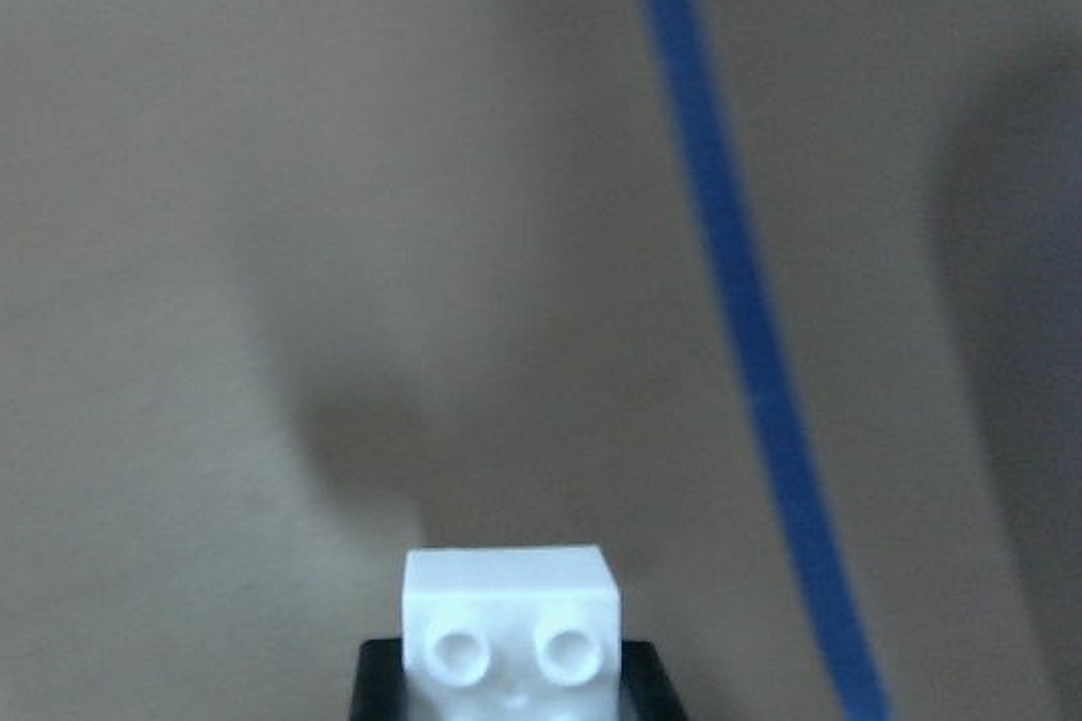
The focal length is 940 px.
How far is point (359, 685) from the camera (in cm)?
14.1
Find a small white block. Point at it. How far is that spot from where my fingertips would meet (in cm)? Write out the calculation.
Where the fingertips would meet: at (516, 689), depth ≈ 16.0 cm
Small white block: at (508, 630), depth ≈ 14.0 cm
Forward = object depth - fingertip depth = 14.0 - 16.0 = -2.0 cm
Right of the fingertips ≈ -0.3 cm
Down from the fingertips ≈ -1.6 cm
Distance = √(forward² + right² + down²) = √((-2.0)² + (-0.3)² + (-1.6)²) = 2.6 cm
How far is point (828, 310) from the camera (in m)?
0.197
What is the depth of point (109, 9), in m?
0.196
